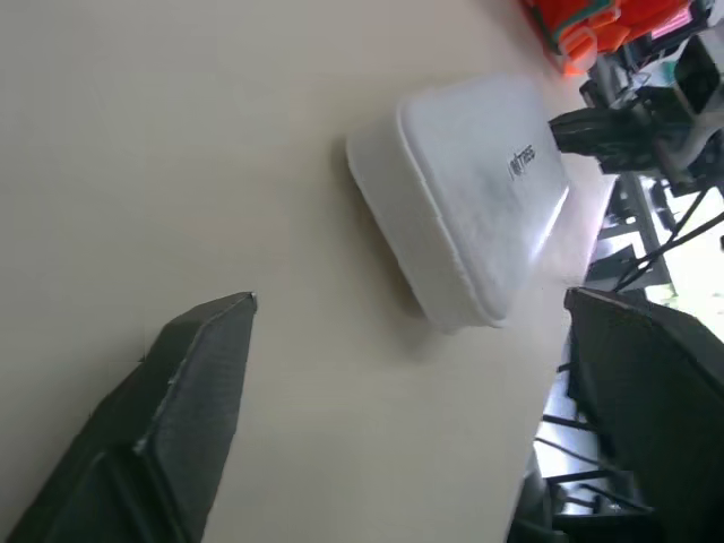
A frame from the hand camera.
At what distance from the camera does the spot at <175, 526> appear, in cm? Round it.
6
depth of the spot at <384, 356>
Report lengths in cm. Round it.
15
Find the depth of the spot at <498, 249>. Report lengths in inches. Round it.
6
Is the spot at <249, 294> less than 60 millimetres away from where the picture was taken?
no
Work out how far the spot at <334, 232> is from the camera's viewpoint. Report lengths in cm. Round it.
14
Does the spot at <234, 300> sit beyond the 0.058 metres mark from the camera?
yes
